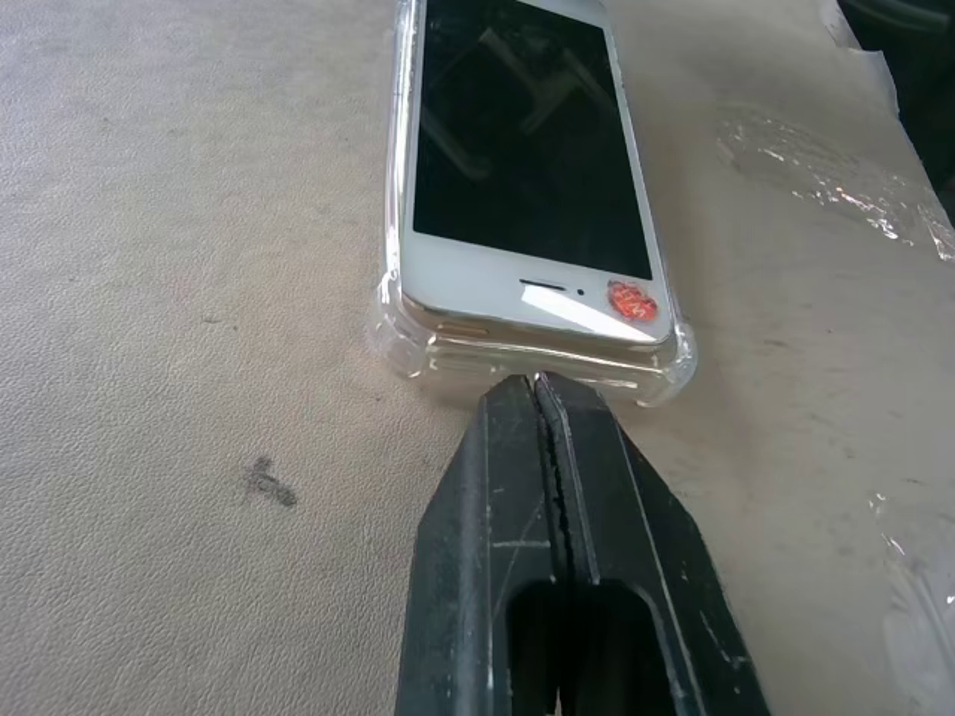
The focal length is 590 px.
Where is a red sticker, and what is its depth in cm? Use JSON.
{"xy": [628, 299], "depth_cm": 11.3}
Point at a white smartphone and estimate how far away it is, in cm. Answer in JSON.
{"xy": [525, 231], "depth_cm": 11.5}
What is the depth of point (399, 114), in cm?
12.3
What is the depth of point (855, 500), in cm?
11.6
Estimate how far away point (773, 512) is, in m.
0.109
